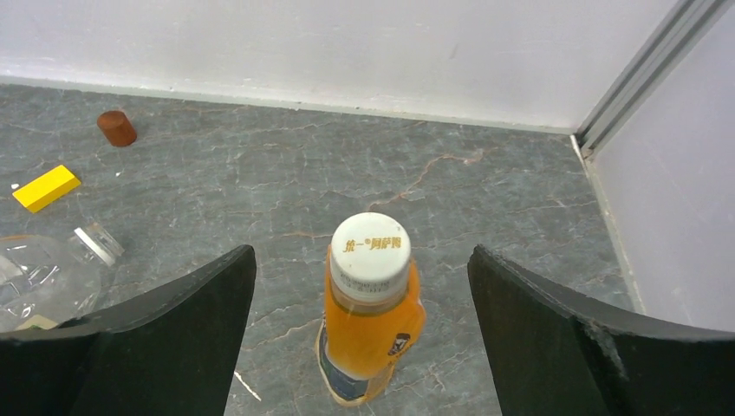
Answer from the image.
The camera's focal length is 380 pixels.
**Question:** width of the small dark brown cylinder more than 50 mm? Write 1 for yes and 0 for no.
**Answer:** 0

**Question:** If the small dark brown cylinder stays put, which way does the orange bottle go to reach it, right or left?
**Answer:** left

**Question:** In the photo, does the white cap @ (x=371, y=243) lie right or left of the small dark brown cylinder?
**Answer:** right

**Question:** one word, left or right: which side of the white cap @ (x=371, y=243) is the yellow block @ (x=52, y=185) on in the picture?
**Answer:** left

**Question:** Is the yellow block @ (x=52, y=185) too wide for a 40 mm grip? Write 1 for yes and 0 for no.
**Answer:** 0

